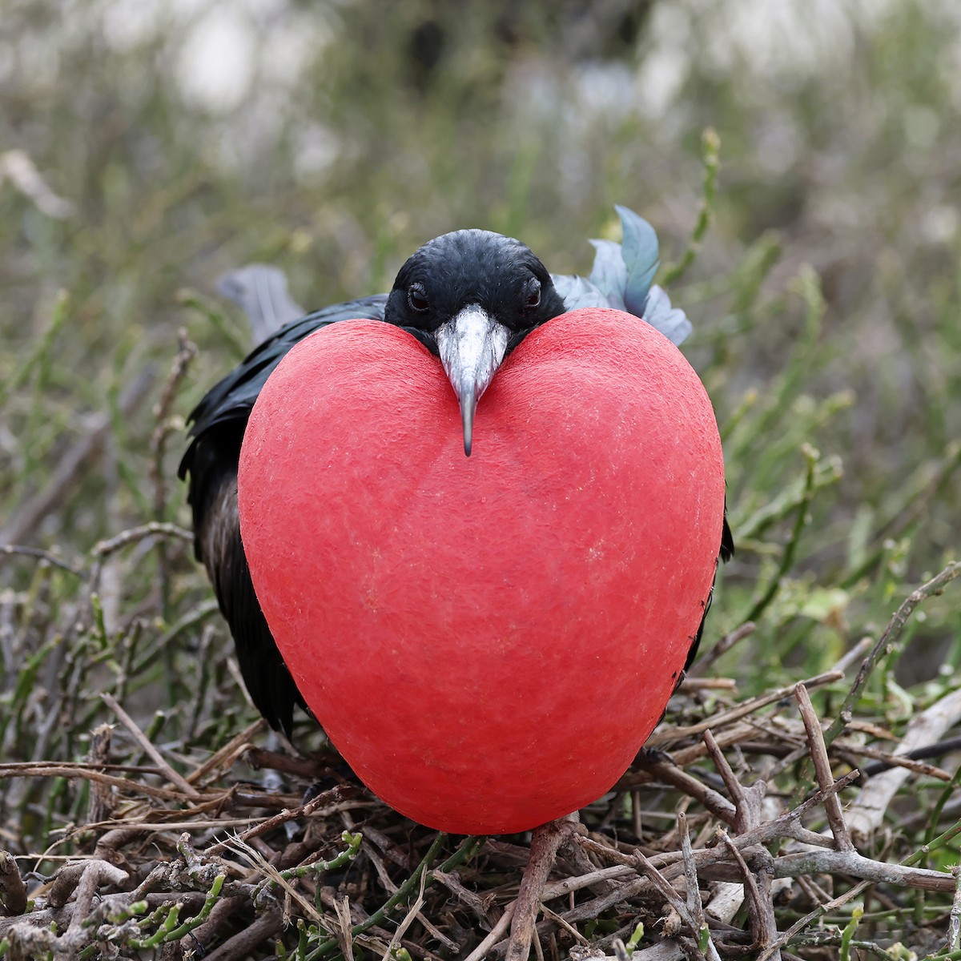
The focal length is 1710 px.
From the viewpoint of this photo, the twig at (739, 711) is 78.4 cm away.
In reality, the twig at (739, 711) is 0.6 cm wide.
